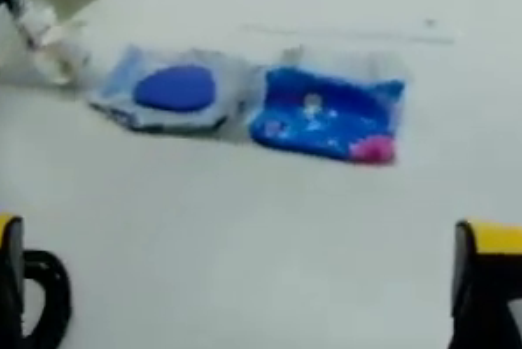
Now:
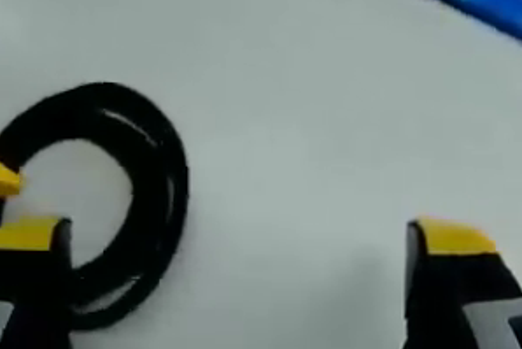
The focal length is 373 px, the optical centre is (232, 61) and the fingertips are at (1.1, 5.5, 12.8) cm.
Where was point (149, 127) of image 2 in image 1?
[56, 269]
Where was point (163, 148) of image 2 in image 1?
[59, 278]
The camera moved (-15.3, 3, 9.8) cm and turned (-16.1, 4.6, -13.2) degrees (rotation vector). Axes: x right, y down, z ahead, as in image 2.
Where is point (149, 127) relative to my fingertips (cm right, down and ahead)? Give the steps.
Same point in image 1: (56, 269)
Lens distortion: too large to triangulate
Depth by eye ≈ 16.2 cm
Right of the camera ≈ -3.7 cm
Down from the camera ≈ 3.0 cm
From the fingertips = (right, down, depth) − fingertips = (-3.7, 3.0, 16.2) − (1.1, 5.5, 12.8) = (-4.8, -2.5, 3.4) cm
Would the fingertips close on that exact spot? no
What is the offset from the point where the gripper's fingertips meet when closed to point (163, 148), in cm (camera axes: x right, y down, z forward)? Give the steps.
Same point in image 1: (59, 278)
Lens distortion: too large to triangulate
Depth by eye ≈ 15.4 cm
Right of the camera = (x − centre x) × depth ÷ focal length = (163 − 232) × 15.4 ÷ 373 = -2.8 cm
Down from the camera = (y − centre y) × depth ÷ focal length = (148 − 61) × 15.4 ÷ 373 = 3.6 cm
From the fingertips = (right, down, depth) − fingertips = (-2.8, 3.6, 15.4) − (1.1, 5.5, 12.8) = (-3.9, -1.9, 2.6) cm
Would the fingertips close on that exact spot? no
